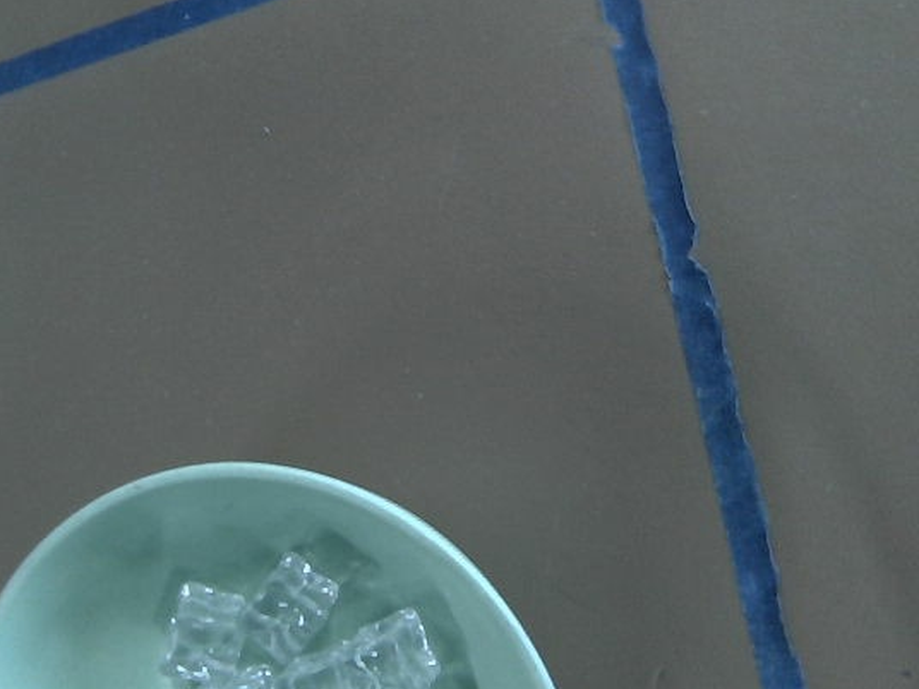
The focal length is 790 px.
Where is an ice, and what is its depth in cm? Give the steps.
Pixel: (288, 612)
Opposite edges: (261, 646), (317, 572)
Span in pixels = sqrt((317 - 261)**2 + (646 - 572)**2) = 93 px
True span ~ 2.5 cm
Depth = focal length * true span / span in pixels = 790 * 2.5 / 93 = 21.2 cm
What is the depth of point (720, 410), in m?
0.196
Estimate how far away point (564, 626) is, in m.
0.204
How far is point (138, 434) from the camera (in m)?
0.231
